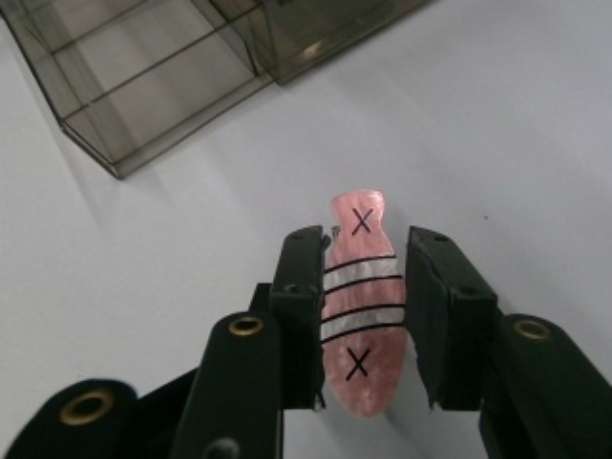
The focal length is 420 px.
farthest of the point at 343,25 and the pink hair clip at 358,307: point at 343,25
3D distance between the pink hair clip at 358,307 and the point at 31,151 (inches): 6
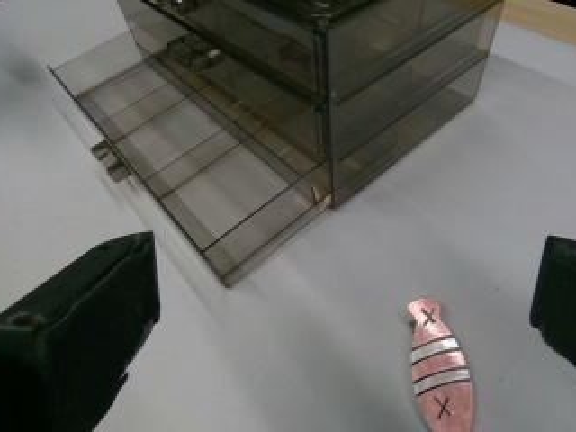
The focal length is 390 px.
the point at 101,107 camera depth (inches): 12
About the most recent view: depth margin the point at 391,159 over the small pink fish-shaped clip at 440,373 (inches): 3
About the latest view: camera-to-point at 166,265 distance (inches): 8
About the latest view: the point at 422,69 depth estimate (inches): 8
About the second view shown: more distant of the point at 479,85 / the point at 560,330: point at 479,85
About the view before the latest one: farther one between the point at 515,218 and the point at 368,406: point at 515,218
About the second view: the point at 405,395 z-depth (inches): 6
